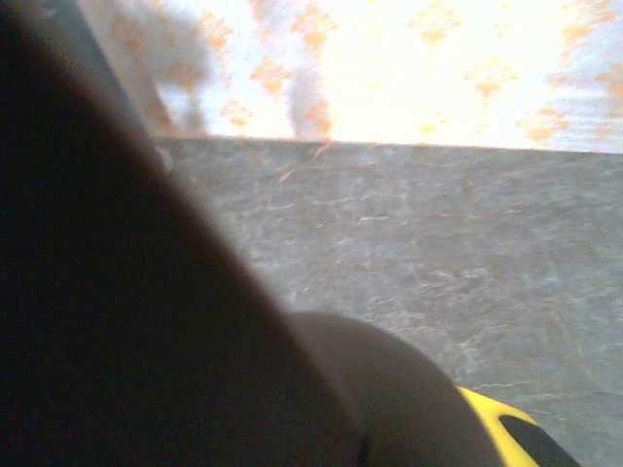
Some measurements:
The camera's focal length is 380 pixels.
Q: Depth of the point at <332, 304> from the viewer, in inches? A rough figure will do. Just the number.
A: 15
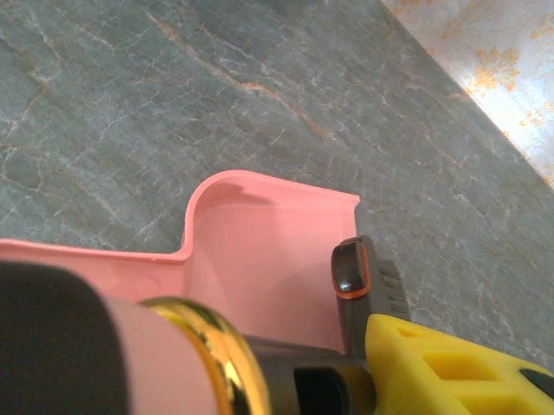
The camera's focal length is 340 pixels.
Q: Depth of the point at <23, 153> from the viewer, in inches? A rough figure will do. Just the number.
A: 7
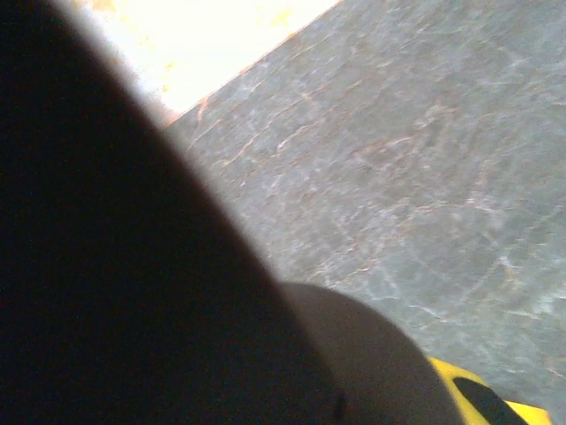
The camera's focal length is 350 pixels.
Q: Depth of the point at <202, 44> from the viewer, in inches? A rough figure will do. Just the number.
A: 16
